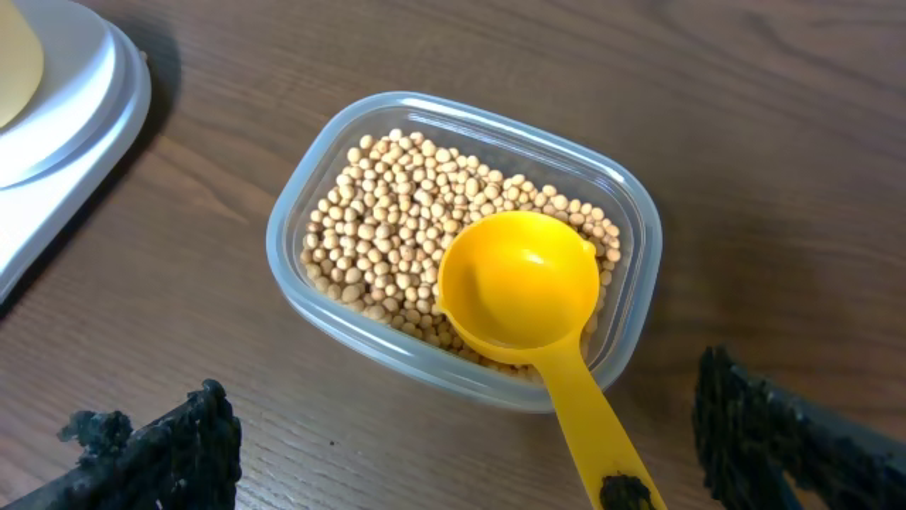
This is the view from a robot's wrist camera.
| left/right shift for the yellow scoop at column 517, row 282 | 3.1 centimeters right |
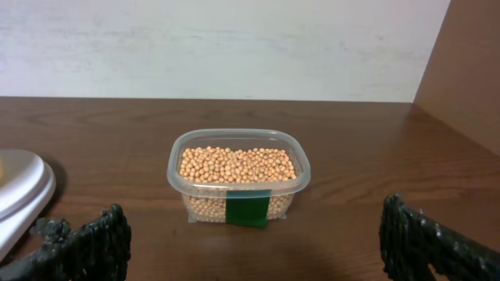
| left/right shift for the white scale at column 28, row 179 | 25.4 centimeters left |
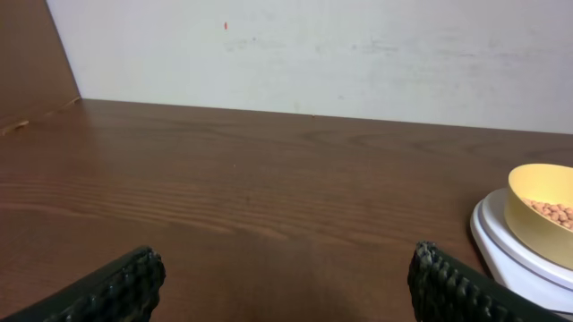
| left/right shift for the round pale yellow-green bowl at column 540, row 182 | 26.9 centimeters right |
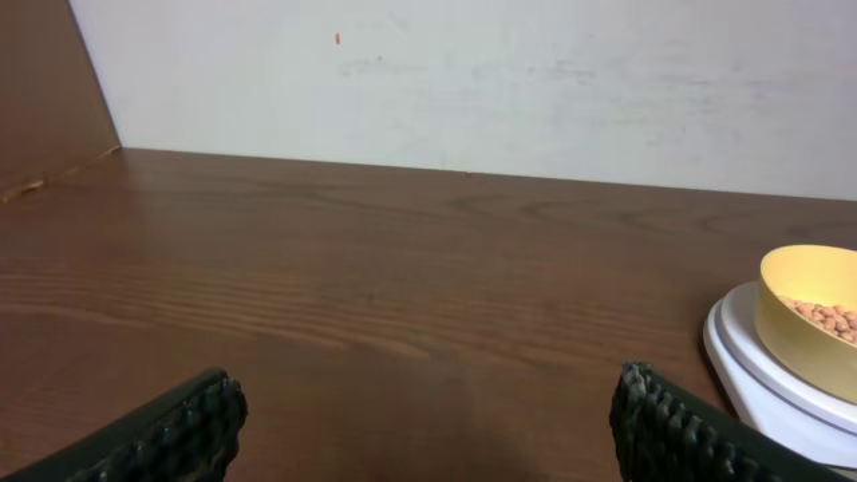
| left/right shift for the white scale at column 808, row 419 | 22.4 centimeters right |
